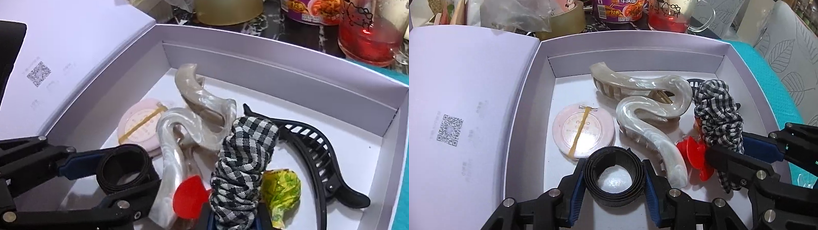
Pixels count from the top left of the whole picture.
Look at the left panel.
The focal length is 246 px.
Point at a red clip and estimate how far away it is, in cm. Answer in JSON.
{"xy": [190, 196], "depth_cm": 12.5}
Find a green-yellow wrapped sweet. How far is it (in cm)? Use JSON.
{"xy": [281, 190], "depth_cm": 13.5}
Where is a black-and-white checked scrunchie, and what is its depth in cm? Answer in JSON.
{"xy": [244, 176], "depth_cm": 10.4}
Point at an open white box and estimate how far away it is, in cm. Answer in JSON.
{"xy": [395, 160], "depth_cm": 11.3}
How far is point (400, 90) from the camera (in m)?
0.13
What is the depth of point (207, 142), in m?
0.14
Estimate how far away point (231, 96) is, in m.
0.21
